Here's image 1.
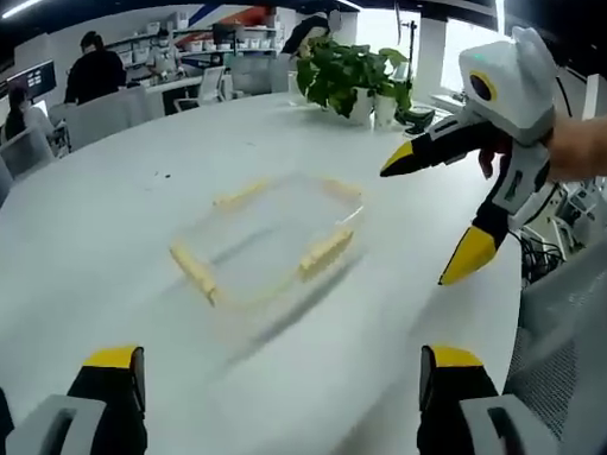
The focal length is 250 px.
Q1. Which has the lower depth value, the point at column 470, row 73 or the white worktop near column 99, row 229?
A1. The point at column 470, row 73

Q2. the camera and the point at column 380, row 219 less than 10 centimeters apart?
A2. Nope

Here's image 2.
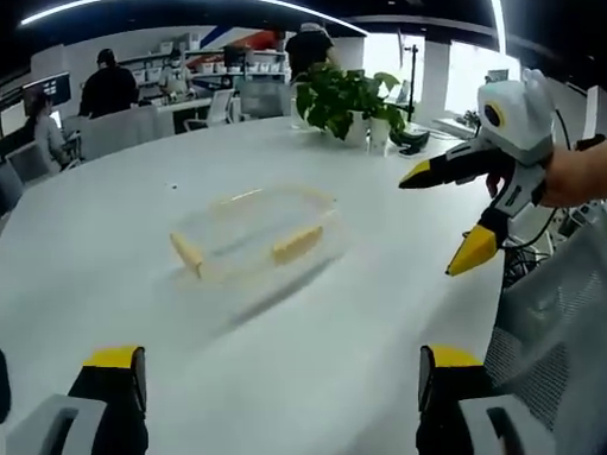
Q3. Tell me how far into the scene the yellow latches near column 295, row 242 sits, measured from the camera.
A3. Roughly 23.5 centimeters

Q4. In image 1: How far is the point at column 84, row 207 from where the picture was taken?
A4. Roughly 35.4 centimeters

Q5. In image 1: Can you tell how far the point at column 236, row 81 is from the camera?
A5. Roughly 211.0 centimeters

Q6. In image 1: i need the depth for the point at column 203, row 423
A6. Roughly 13.7 centimeters

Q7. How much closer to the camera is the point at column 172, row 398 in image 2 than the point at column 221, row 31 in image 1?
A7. 265.6 centimeters

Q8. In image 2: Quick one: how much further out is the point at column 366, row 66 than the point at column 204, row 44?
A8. Roughly 73.8 centimeters

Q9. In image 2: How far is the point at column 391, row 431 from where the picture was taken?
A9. Roughly 14.1 centimeters

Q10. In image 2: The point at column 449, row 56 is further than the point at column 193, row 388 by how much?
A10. Roughly 311.7 centimeters

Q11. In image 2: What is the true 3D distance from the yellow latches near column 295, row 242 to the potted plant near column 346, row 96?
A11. Roughly 62.4 centimeters

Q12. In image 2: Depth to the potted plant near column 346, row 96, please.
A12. Roughly 68.5 centimeters

